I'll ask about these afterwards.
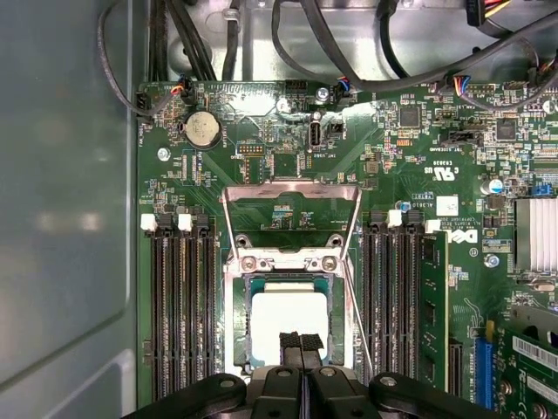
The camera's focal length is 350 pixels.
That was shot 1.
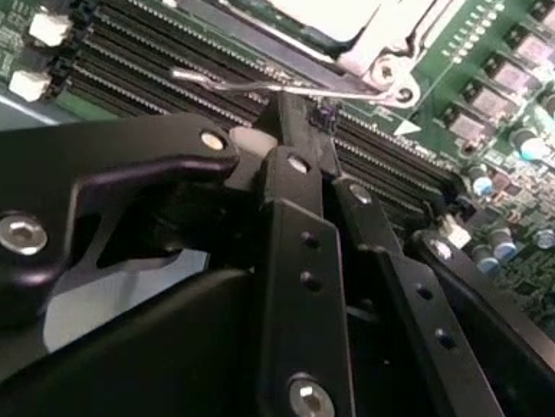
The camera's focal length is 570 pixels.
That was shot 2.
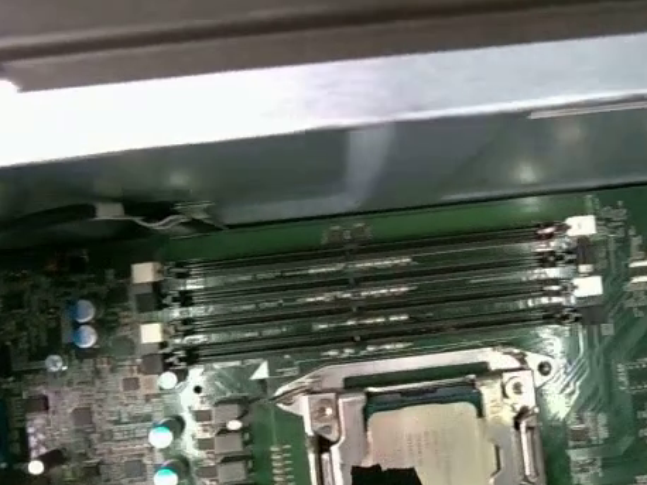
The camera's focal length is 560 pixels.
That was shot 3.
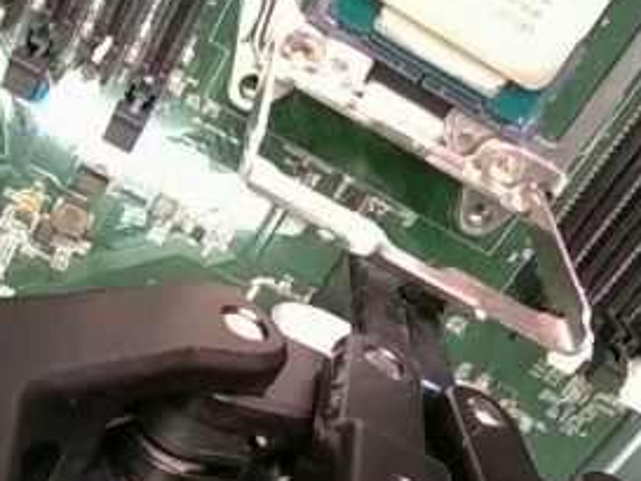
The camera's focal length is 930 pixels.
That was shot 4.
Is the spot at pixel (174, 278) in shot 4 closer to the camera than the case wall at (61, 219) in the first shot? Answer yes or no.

no

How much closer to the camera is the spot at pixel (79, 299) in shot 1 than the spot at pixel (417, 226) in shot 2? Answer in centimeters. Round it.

6 cm

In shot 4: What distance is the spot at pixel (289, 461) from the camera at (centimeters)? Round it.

11 cm

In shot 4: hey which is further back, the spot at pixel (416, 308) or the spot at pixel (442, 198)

the spot at pixel (442, 198)

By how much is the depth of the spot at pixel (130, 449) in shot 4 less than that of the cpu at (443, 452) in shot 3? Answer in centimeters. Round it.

9 cm

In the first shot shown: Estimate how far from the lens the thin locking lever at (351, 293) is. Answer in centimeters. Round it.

20 cm

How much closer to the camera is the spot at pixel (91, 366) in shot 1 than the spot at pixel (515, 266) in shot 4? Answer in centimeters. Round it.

5 cm

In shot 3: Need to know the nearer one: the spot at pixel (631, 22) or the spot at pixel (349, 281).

the spot at pixel (631, 22)

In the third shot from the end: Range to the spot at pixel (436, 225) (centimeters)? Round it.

20 cm

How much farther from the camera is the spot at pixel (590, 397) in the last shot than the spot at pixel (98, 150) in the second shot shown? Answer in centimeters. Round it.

14 cm

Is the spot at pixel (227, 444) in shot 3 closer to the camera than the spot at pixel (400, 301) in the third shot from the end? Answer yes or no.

no

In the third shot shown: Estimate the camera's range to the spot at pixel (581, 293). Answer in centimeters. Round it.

18 cm

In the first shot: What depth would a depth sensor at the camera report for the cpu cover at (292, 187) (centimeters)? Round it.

20 cm

